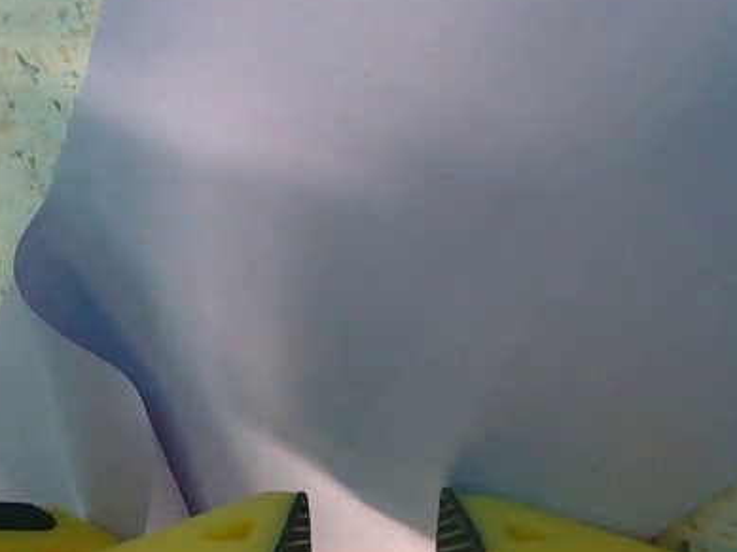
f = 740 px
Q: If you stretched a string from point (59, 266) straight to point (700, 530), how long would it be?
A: It comes to 108 millimetres.
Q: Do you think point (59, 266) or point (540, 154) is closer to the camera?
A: Point (540, 154).
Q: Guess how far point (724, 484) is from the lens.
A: About 73 millimetres.
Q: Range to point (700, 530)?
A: Estimated at 76 millimetres.
